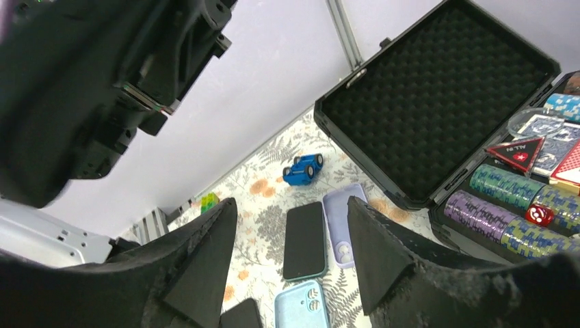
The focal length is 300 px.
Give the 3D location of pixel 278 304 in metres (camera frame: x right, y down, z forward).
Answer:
(-0.021, 0.203, 0.436)

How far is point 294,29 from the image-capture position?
803 millimetres

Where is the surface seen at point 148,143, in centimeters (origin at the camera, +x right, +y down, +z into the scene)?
(-35.7, -6.0, 72.7)

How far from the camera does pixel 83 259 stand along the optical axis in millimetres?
419

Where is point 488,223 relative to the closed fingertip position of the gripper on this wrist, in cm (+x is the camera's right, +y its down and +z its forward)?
(21.5, 4.3, 17.3)

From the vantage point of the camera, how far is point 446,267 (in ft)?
0.203

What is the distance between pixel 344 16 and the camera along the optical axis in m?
0.834

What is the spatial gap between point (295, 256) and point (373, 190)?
0.174 metres

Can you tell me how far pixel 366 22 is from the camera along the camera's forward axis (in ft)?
2.584

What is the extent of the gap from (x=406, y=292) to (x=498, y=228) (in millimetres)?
310

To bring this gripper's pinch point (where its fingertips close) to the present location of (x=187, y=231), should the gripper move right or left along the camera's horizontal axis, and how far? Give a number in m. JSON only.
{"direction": "left", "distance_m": 0.035}

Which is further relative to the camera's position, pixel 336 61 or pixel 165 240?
pixel 336 61

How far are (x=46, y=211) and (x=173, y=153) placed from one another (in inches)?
12.06

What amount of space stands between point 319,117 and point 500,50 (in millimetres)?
316

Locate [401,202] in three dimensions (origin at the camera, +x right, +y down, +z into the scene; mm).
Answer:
(146, 48, 399)

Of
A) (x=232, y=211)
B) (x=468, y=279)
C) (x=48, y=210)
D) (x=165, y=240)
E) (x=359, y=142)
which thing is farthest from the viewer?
(x=48, y=210)

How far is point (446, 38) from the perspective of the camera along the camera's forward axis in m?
0.474

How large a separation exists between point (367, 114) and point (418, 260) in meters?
0.398

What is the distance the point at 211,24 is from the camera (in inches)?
7.82

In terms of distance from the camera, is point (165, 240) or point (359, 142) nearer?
point (165, 240)

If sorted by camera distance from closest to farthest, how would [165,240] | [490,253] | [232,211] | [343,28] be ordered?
[165,240], [232,211], [490,253], [343,28]

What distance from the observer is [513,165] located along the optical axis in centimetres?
35.6

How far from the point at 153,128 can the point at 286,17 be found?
613 millimetres

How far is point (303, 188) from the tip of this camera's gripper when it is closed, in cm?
44.6

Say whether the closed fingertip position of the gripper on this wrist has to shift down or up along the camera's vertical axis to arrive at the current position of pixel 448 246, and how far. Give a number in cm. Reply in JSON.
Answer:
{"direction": "down", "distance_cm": 8.2}

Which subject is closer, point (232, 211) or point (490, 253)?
point (232, 211)

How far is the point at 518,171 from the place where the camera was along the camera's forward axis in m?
0.355
